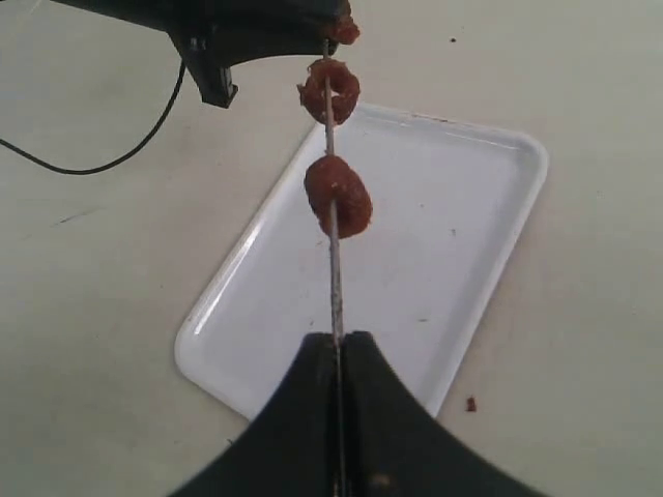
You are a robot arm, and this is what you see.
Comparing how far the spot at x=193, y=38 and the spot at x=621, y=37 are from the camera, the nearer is the spot at x=193, y=38.
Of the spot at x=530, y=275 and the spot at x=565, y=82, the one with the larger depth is the spot at x=565, y=82.
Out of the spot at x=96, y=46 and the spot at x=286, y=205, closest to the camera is the spot at x=286, y=205.
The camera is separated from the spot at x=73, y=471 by 0.361 m.
